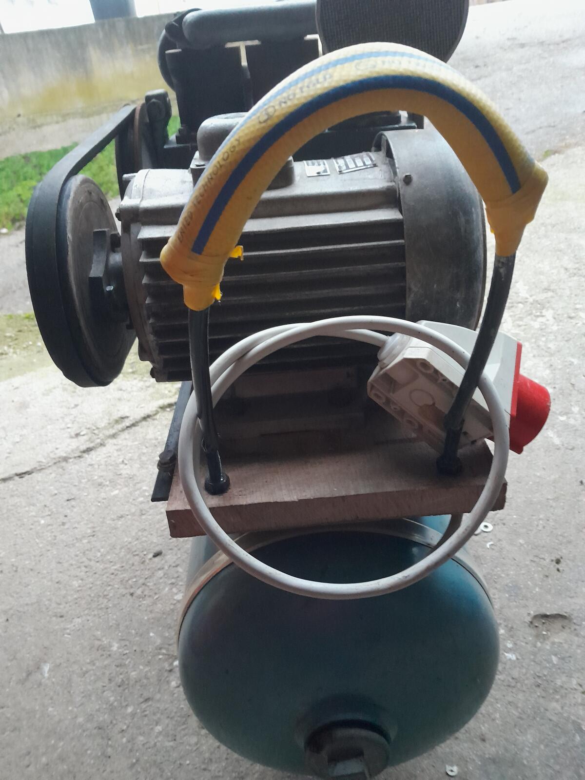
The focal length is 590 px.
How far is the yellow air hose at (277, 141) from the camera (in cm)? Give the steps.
Opposite edges: (162, 250), (547, 185)
Physical size ≈ 22.4 cm
Apparent size = √((547 − 162)² + (250 − 185)²) = 390 px
Distance = focal length × physical size / apparent size = 590 × 22.4 / 390 = 33.9 cm
